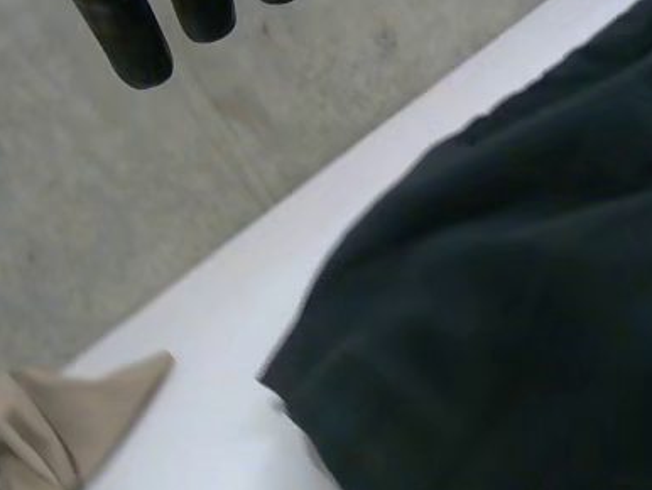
1. I need the actual distance from the surface at <277, 81> to the surface at <135, 484>, not the on-screen one. Use m. Number only.
0.444
2. Taking 0.2 meters as the threshold, is the surface at <135, 484> beyond it from the camera? Reply YES or NO.
YES.
3. the surface at <100, 228> vs the surface at <233, 467>, which is further away
surface at <100, 228>
4. What distance is the surface at <277, 81> from the camera at, in m? Number only.
0.694
5. Depth reading at the surface at <70, 446>, in m? Number only.
0.398
6. Of the two, the surface at <7, 306> and the surface at <296, 453>, which is closest to the camera?
surface at <296, 453>
7. Tell me the distance between the surface at <233, 467> and the surface at <7, 306>. Use m. Number only.
0.397
